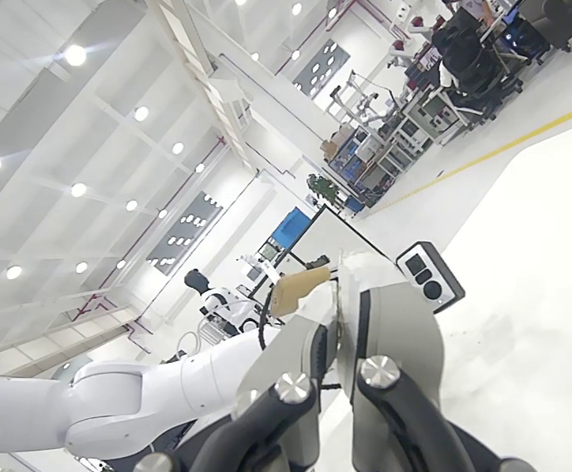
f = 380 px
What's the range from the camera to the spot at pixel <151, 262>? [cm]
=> 653.7 centimetres
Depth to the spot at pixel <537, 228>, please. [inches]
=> 17.5 inches
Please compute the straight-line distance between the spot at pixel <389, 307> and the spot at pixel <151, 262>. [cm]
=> 685.2 centimetres
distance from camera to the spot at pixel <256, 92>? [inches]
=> 219.2 inches
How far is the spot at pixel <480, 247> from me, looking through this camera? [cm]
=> 54.5 centimetres
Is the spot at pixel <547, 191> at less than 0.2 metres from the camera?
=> No
